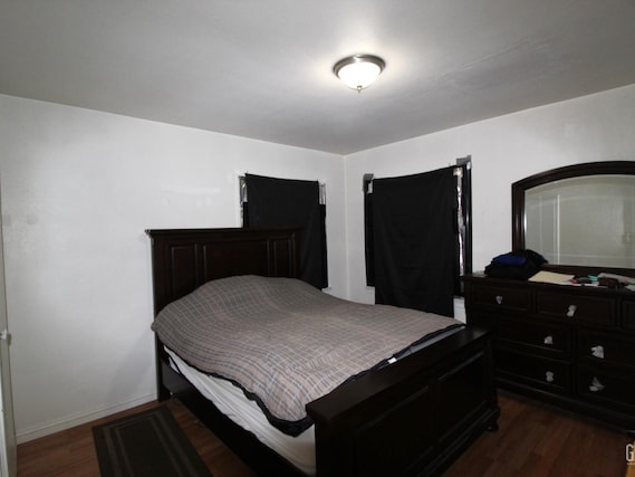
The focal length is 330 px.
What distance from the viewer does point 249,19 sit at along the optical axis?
1490mm

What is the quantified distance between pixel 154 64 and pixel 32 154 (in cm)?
119

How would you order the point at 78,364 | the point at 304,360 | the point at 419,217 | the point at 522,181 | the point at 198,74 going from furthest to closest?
the point at 419,217
the point at 522,181
the point at 78,364
the point at 198,74
the point at 304,360

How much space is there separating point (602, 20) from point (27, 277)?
3665 millimetres

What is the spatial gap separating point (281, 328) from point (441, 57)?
1.85m

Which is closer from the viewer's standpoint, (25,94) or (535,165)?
(25,94)

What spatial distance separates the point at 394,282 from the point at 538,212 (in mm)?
1546

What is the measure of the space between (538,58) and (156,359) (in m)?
3.46

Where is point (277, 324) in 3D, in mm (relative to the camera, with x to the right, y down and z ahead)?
(-264, 564, 2142)

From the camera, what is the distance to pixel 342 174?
4.33m

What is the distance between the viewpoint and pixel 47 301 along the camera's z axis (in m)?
2.30

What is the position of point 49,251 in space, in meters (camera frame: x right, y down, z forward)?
(-1.91, 0.10, 2.31)

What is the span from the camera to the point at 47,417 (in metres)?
2.31

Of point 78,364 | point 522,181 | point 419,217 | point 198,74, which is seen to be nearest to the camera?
point 198,74

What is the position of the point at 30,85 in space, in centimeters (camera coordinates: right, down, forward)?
(-183, -97, 206)

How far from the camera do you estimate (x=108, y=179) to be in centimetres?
256

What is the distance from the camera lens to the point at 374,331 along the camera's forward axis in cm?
195

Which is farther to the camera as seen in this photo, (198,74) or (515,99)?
(515,99)

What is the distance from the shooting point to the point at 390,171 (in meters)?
3.83

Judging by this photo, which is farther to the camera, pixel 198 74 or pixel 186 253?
pixel 186 253

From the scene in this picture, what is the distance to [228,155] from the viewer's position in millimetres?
3258

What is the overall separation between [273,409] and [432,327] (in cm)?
114

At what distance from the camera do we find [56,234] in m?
2.34
